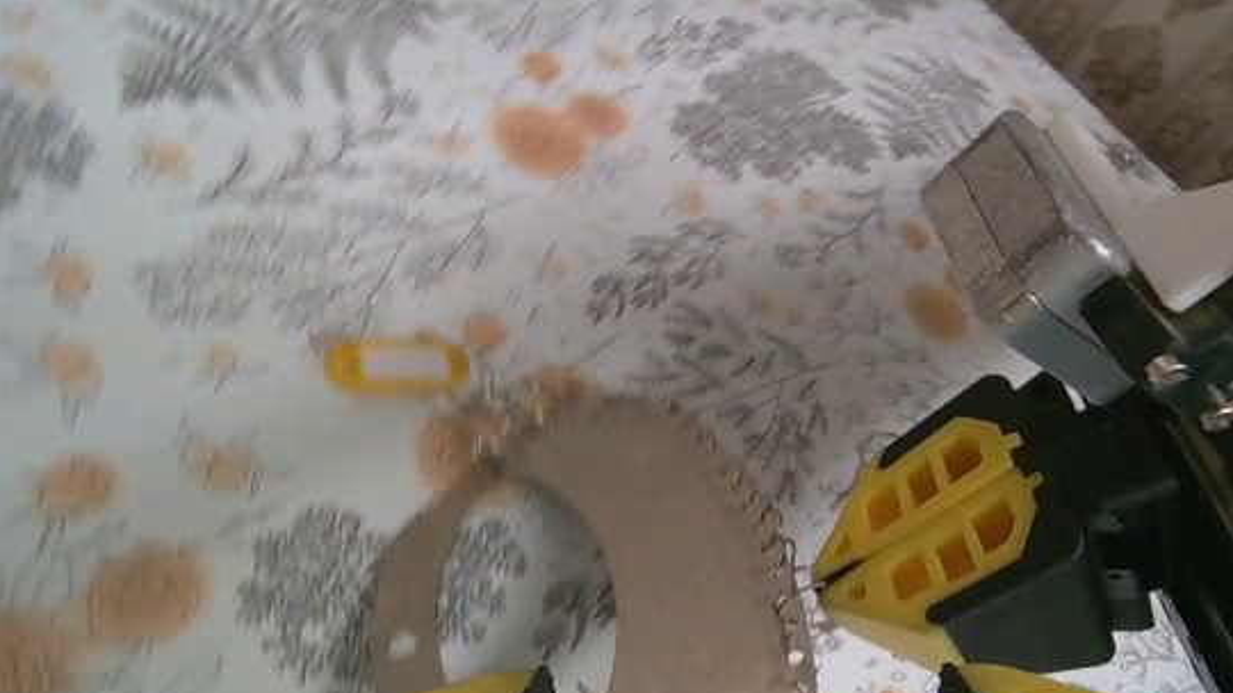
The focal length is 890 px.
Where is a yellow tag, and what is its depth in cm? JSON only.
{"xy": [368, 368], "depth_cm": 31.7}
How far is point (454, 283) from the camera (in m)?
0.352
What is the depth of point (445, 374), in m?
0.328
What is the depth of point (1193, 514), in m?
0.180
